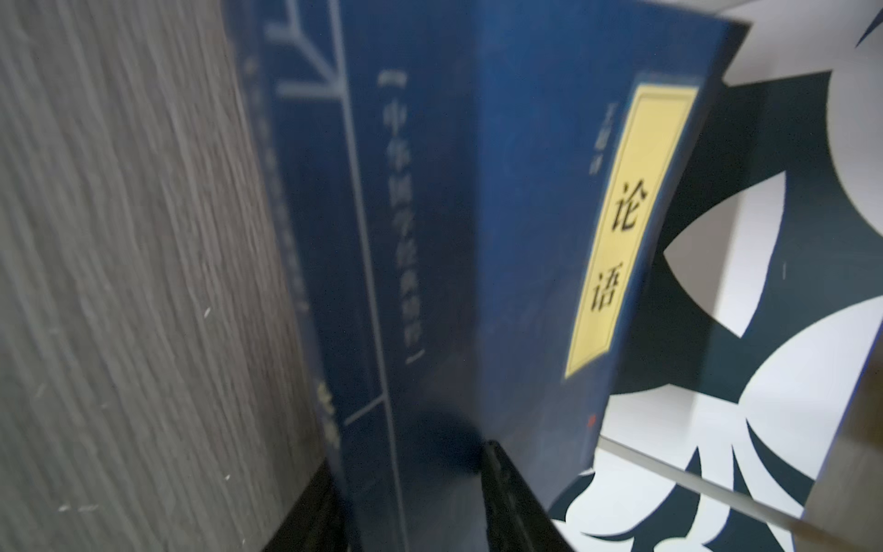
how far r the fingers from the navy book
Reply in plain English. Estimated at 8.4 cm.
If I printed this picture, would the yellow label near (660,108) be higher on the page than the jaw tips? Yes.
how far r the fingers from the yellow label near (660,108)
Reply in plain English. Estimated at 12.2 cm.
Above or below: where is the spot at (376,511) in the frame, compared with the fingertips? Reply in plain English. The spot at (376,511) appears below the fingertips in the frame.
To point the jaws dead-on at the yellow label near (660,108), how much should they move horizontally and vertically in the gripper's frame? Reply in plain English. Move the gripper 7.2 cm to the right and 8.9 cm up.
